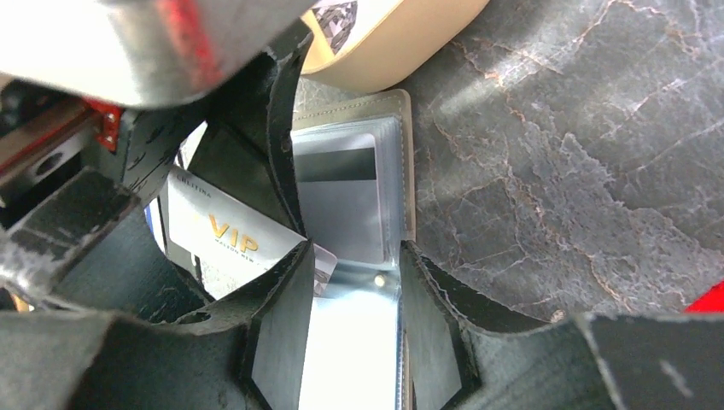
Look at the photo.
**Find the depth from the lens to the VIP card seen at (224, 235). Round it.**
That's 17 centimeters.

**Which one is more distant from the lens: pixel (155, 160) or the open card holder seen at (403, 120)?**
The open card holder seen at (403, 120) is more distant.

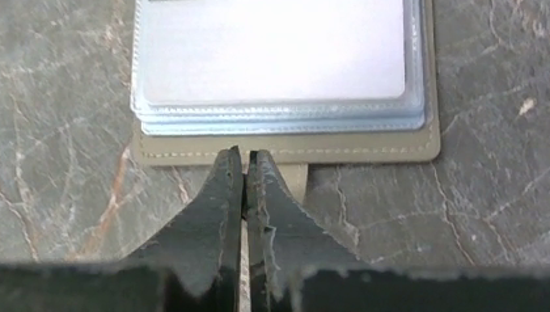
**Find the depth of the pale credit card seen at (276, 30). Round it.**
That's 18 centimeters.

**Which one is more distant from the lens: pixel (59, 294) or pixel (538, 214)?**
Pixel (538, 214) is more distant.

